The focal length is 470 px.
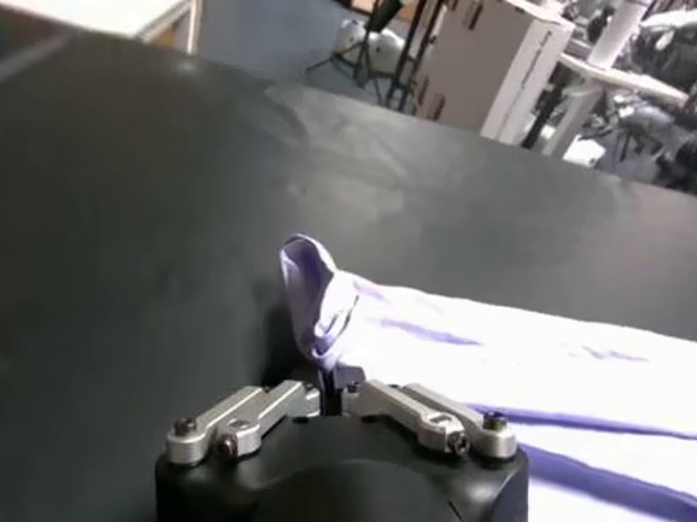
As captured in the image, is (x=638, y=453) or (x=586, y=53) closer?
(x=638, y=453)

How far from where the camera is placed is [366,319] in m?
0.28

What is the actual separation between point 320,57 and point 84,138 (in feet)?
11.49

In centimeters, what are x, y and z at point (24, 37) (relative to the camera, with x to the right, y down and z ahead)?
(-32.4, -22.4, 43.7)

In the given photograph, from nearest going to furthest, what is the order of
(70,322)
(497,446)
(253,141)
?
(497,446), (70,322), (253,141)

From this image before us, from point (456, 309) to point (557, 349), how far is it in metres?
0.07

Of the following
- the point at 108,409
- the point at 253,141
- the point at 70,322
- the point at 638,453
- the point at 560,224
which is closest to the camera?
the point at 108,409

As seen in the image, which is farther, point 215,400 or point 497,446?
point 215,400

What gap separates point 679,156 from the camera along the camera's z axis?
2.03 m

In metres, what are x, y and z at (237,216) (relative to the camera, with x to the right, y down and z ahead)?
(-0.078, -0.031, 0.320)

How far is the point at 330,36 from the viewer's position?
4094mm

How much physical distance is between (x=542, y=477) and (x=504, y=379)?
52 mm

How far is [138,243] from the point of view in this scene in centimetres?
26.8

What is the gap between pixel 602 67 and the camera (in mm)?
1321

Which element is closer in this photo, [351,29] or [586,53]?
[586,53]

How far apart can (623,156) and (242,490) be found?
4.24 meters

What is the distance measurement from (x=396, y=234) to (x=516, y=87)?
106.5cm

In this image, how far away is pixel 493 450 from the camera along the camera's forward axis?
0.513 ft

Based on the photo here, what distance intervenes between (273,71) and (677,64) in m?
3.65

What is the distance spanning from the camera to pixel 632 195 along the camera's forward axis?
1.959 ft

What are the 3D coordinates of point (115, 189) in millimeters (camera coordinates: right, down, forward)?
(-156, -48, 300)

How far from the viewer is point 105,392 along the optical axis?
0.628 feet

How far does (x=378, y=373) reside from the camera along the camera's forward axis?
25.8 cm
